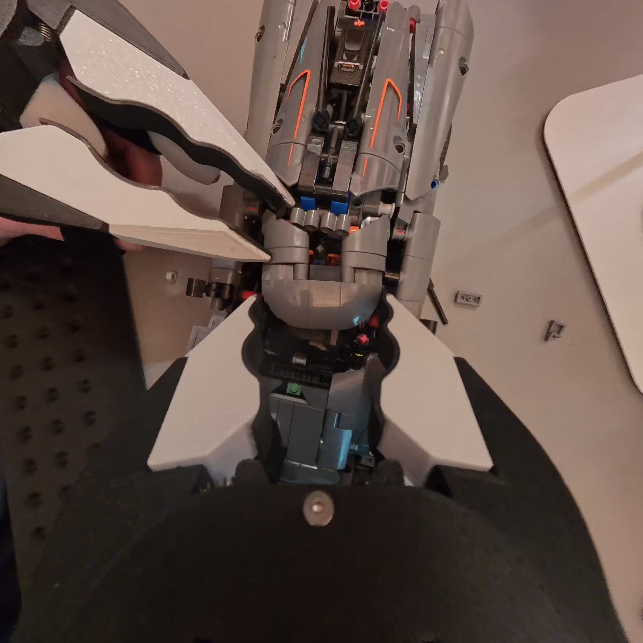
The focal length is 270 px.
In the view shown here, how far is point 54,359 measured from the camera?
0.606 ft

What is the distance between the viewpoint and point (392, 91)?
0.134m

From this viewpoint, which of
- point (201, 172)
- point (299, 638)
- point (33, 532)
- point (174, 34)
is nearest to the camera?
point (299, 638)

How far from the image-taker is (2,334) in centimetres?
18.8

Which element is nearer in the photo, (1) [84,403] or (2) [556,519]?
(2) [556,519]

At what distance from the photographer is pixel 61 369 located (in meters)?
0.184

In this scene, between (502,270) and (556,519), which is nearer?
(556,519)

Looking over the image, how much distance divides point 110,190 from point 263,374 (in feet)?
0.345

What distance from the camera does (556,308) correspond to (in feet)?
0.605

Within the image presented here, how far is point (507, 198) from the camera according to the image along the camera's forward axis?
0.193 m

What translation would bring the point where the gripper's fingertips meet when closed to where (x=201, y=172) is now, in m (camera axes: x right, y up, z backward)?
(-0.069, 0.070, -0.002)

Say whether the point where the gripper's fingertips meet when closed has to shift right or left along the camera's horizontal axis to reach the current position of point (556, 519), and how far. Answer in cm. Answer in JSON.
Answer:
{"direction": "right", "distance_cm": 4.4}

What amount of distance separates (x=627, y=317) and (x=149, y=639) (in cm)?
26.8

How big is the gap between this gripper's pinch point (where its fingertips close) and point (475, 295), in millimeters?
109

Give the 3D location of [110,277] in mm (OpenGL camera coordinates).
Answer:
(-156, 33, -200)

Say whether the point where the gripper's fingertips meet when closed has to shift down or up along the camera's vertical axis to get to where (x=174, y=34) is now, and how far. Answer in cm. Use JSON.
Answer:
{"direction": "up", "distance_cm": 22.4}

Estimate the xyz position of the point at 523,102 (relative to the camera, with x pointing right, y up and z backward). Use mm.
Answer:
(149, 161, -199)

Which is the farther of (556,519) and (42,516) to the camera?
(42,516)

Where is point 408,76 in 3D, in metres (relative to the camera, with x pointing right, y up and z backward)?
(0.045, 0.126, -0.139)

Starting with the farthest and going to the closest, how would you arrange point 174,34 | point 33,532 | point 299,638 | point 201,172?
point 174,34 > point 33,532 > point 201,172 > point 299,638

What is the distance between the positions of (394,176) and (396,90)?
0.140 feet

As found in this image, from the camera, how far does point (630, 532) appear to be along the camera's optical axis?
0.553 feet

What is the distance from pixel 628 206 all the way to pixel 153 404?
295mm

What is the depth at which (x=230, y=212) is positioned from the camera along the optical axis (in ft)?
0.508

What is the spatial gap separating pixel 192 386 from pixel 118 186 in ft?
0.288

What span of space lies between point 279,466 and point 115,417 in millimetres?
122

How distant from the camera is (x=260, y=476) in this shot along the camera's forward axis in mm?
57
